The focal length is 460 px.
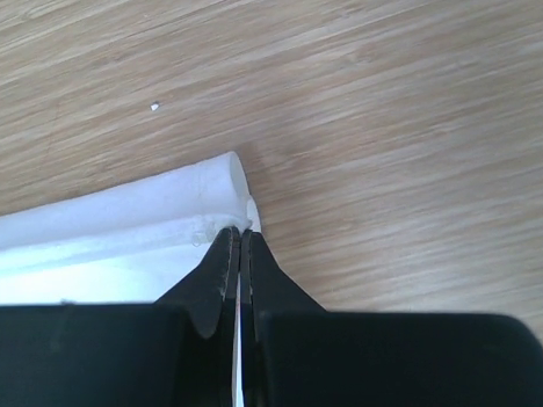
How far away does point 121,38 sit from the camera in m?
0.221

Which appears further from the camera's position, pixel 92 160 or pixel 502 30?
pixel 92 160

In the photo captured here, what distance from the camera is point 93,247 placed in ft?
0.691

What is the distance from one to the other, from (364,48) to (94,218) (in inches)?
5.87

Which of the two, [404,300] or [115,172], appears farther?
[115,172]

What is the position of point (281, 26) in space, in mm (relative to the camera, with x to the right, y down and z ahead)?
(4, -82, 209)

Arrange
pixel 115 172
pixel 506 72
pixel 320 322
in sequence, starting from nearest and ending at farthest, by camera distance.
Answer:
pixel 320 322, pixel 506 72, pixel 115 172

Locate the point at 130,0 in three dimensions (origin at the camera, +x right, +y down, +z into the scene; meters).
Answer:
(-0.071, -0.102, 0.222)

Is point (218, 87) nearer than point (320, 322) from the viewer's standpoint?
No

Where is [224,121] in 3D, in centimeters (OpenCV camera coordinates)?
(-2.2, -3.9, 21.1)

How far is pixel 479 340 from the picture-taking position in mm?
35

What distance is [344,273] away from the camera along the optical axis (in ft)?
0.661

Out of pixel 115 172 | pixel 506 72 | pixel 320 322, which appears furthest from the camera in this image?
pixel 115 172

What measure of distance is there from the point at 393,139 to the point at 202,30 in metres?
0.104

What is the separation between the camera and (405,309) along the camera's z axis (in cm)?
19.7

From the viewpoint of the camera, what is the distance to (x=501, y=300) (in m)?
0.192

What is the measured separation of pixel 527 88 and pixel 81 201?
0.680 ft

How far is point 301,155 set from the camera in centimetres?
20.5

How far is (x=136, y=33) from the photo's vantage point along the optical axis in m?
0.220

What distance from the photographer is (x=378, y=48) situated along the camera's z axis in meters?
0.202

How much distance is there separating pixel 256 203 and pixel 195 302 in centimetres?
12.2

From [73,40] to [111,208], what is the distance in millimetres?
91

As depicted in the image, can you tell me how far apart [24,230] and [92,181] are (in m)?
0.044
